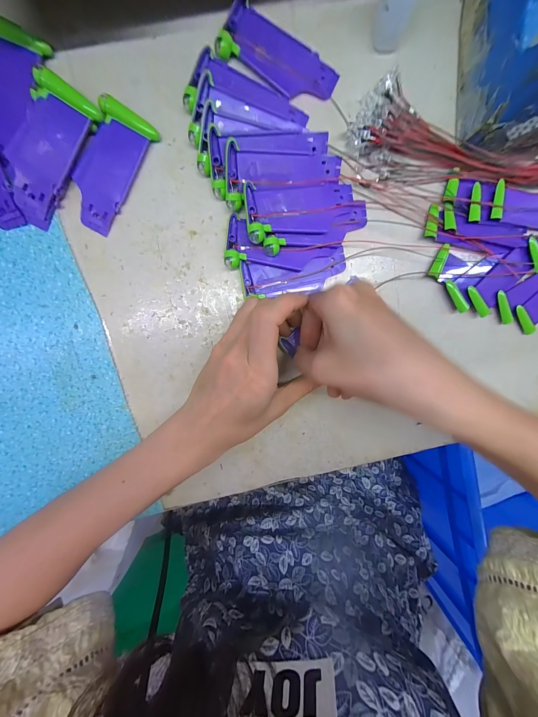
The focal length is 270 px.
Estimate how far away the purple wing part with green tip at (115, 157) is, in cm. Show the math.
Opposite edges: (140, 117), (82, 223)
Physical size ≈ 9.3 cm
Size in the image = sqrt((140 - 82)^2 + (223 - 117)^2) = 121 px
Distance from the camera = focal length * physical size / size in the image = 270 * 9.3 / 121 = 20.8 cm
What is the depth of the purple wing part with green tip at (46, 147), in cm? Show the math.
Opposite edges: (74, 88), (17, 206)
Physical size ≈ 9.6 cm
Size in the image = sqrt((74 - 17)^2 + (206 - 88)^2) = 131 px
Distance from the camera = focal length * physical size / size in the image = 270 * 9.6 / 131 = 19.8 cm
